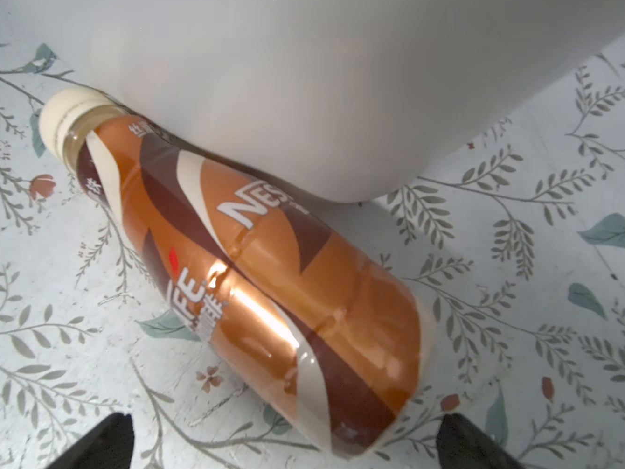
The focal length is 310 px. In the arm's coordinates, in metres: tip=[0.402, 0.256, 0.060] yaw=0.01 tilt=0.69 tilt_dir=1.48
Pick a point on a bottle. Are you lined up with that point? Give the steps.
Bottle: at (320, 329)
Spot straight below the gripper: (282, 426)
Offset right in the image: about 0.009 m
Offset up in the image: about 0.028 m
Image right, in the arm's axes = (cos(yaw), sin(yaw)) = (cos(0.01), sin(0.01)) = (1.000, 0.010)
Image up, in the arm's axes = (-sin(yaw), cos(yaw)) = (-0.010, 1.000)
Move = offset right * image right + offset up * image up = 0.009 * (1.000, 0.010) + 0.028 * (-0.010, 1.000) = (0.009, 0.028) m
Goal = tip + move = (0.402, 0.256) + (0.009, 0.028) = (0.411, 0.284) m
Length of the move = sqrt(0.009^2 + 0.028^2) = 0.029 m
Lined up (within 0.02 m)? 0.029 >= 0.02, so no
